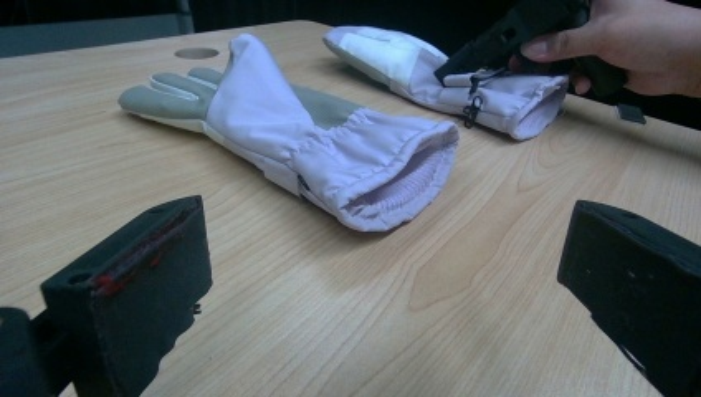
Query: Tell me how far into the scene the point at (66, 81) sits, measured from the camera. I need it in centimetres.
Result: It's roughly 32.8cm from the lens.
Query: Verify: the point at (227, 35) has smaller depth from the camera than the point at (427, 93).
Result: No
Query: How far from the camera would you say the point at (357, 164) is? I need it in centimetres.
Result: Roughly 19.2cm.
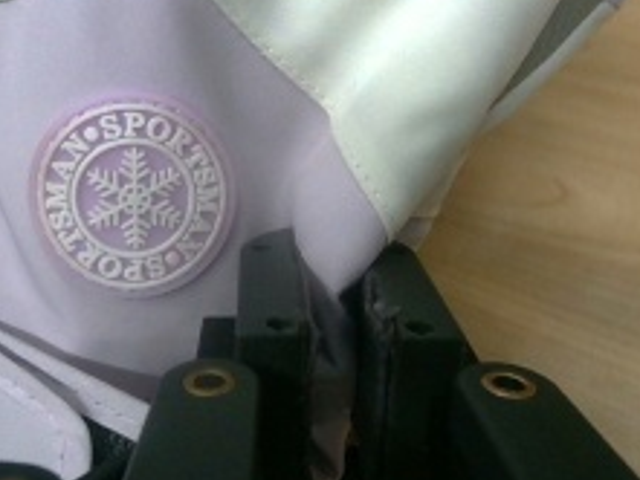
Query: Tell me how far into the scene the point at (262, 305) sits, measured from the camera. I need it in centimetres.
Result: It's roughly 8.2cm from the lens.
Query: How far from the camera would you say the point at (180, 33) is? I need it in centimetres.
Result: Roughly 8.8cm.
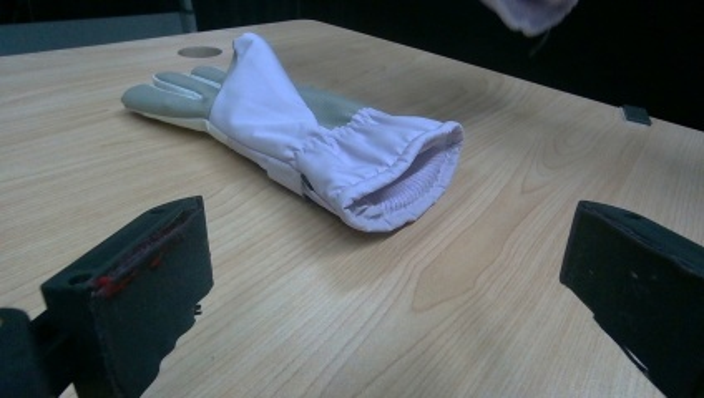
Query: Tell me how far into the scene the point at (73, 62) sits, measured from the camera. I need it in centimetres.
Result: It's roughly 36.7cm from the lens.
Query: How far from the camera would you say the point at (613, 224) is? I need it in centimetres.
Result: Roughly 7.4cm.
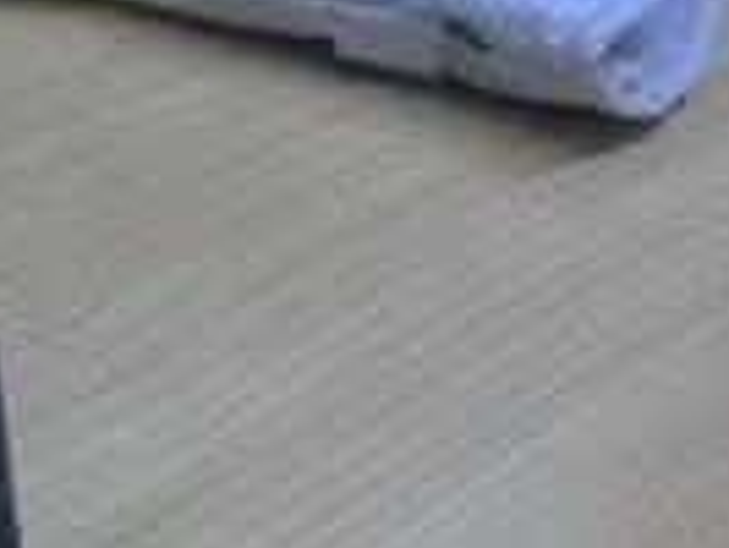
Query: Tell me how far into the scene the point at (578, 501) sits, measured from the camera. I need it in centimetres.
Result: It's roughly 18.0cm from the lens.
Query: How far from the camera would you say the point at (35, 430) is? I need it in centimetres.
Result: Roughly 19.2cm.
